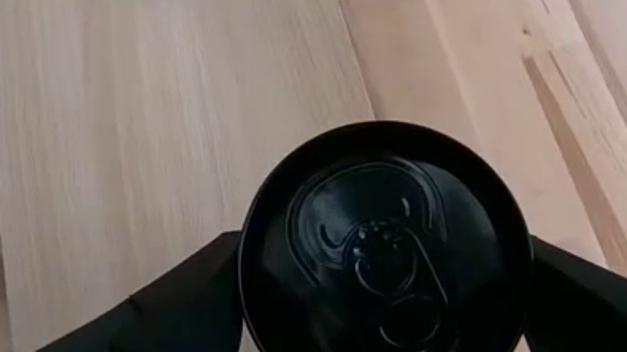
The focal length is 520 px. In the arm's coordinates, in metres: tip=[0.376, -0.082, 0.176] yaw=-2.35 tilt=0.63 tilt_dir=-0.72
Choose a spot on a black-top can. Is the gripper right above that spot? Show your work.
Black-top can: at (384, 267)
Going straight down, the gripper lands at: (392, 253)
Offset right in the image ~ -0.003 m
Offset up in the image ~ -0.004 m
Image right, in the arm's axes = (cos(yaw), sin(yaw)) = (cos(-2.35), sin(-2.35)) = (-0.703, -0.711)
Image up, in the arm's axes = (-sin(yaw), cos(yaw)) = (0.711, -0.703)
Move = offset right * image right + offset up * image up = -0.003 * (-0.703, -0.711) + (-0.004) * (0.711, -0.703) = (-0.001, 0.005) m
Goal = tip + move = (0.376, -0.082) + (-0.001, 0.005) = (0.375, -0.077) m
Length of the move = sqrt((-0.001)**2 + 0.005**2) = 0.005 m
Lined up (within 0.02 m)? 0.005 < 0.02, so yes
